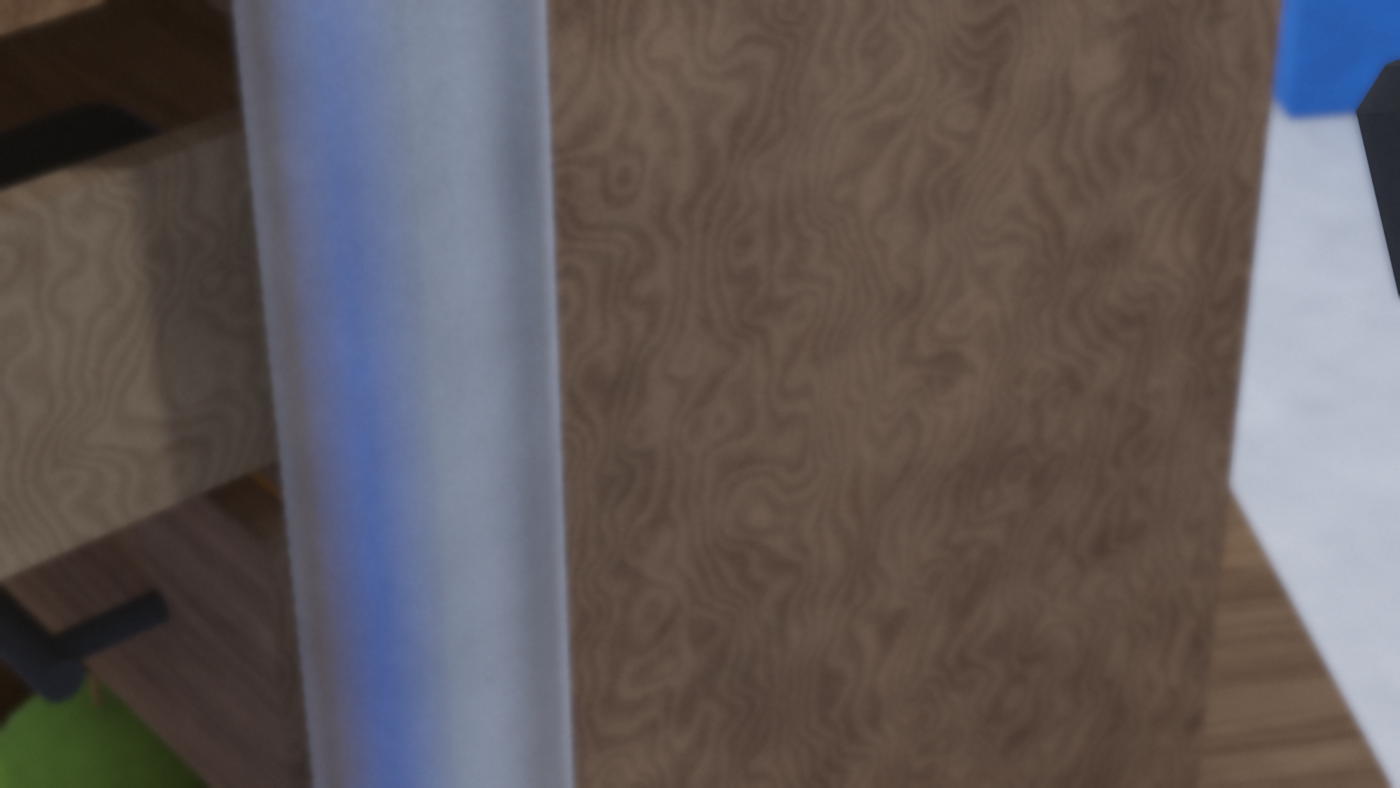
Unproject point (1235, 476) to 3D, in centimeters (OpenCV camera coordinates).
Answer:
(38.6, 5.9, 205.2)

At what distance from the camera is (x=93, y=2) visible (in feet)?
1.647

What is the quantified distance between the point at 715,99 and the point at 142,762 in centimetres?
26.8

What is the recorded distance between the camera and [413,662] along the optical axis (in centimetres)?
47.2

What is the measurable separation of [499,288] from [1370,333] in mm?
1858

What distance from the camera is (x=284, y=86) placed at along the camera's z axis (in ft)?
1.364

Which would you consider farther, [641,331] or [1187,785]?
[1187,785]

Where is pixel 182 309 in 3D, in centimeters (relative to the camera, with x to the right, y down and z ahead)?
(-9.9, -1.6, 54.4)

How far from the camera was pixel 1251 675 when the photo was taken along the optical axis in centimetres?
88.2

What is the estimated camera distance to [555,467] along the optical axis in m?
0.473

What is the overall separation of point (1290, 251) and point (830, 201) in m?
1.766

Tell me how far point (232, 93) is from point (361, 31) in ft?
1.007

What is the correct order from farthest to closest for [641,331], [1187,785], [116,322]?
[1187,785] → [641,331] → [116,322]

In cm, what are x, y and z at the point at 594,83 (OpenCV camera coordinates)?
(-2.1, -6.0, 55.4)

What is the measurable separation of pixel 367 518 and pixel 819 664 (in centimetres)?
24.4

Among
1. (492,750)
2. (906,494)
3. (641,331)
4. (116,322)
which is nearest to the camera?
(492,750)

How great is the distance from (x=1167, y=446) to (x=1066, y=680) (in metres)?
0.069

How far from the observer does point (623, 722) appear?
2.109ft

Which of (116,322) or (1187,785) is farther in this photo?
(1187,785)

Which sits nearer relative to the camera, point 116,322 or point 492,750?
point 492,750

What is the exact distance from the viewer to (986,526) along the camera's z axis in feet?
2.302

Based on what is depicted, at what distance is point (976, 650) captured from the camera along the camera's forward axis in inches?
28.42

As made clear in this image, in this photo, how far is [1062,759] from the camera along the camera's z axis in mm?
771
